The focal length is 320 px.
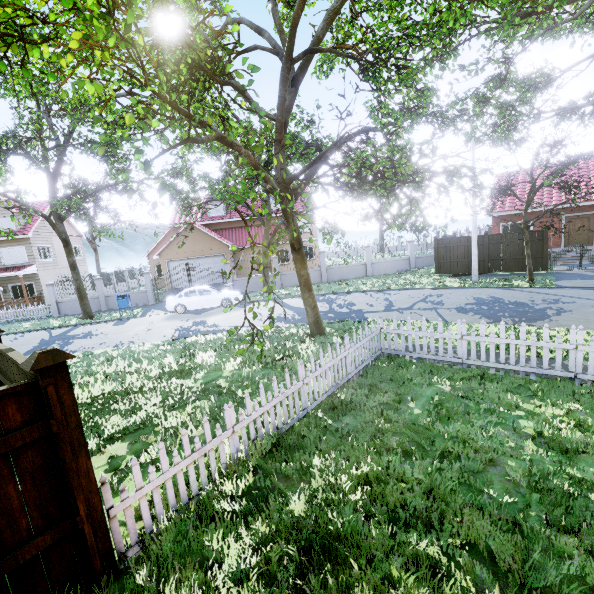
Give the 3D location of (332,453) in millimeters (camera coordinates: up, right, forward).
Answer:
(-2331, 529, 4750)

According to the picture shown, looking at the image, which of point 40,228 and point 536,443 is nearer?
point 536,443

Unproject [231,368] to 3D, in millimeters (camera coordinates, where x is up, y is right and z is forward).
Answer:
(-1961, -1787, 8729)

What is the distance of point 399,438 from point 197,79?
1056cm

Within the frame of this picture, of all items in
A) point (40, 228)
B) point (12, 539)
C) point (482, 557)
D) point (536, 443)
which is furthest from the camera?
point (40, 228)

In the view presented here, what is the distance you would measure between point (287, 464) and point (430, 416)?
8.78 ft

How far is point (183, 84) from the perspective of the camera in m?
9.19

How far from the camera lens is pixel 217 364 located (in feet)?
29.7

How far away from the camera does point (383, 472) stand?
4.17 meters

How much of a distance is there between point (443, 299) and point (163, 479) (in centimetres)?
1452

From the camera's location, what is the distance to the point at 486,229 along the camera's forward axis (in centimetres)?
3922

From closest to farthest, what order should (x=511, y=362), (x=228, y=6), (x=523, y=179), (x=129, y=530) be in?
1. (x=129, y=530)
2. (x=228, y=6)
3. (x=511, y=362)
4. (x=523, y=179)

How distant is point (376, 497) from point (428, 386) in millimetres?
3420

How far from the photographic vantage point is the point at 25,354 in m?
14.0

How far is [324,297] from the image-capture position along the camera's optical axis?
19.4 metres

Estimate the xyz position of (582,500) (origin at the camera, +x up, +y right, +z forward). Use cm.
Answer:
(-225, 316, 354)

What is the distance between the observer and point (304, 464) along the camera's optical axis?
15.3 feet

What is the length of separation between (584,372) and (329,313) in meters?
9.58

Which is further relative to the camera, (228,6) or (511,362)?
(511,362)

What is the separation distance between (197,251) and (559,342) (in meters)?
26.2

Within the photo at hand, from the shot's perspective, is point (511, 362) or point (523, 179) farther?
point (523, 179)

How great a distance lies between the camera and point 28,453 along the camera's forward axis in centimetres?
284

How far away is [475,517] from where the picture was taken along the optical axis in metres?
3.49
